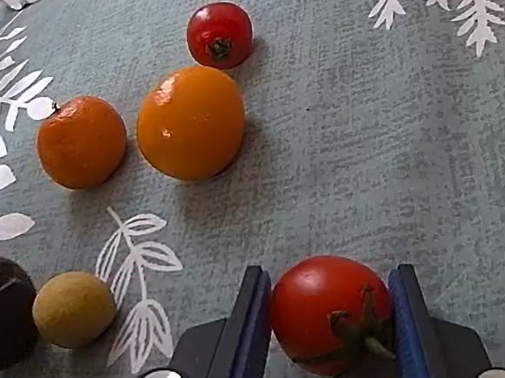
The estimated width of the red tomato at (x=330, y=311) is 26 mm.
